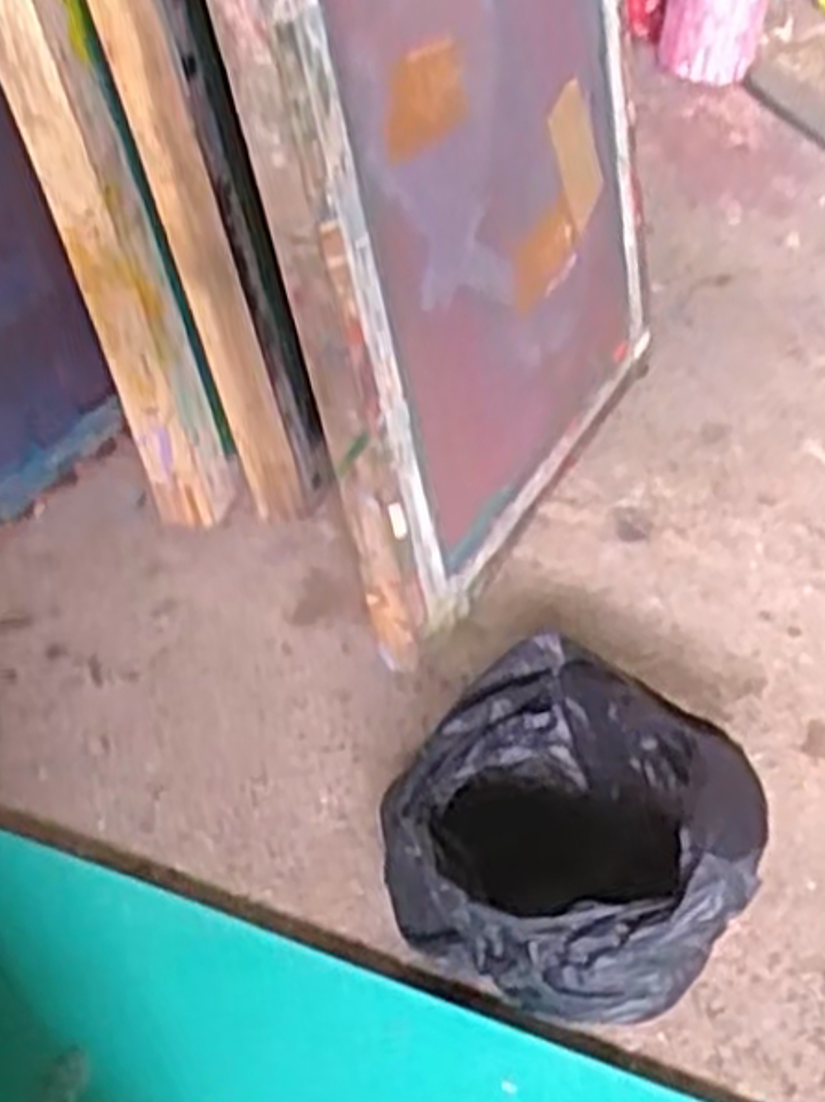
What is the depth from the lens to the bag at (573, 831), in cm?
63.1
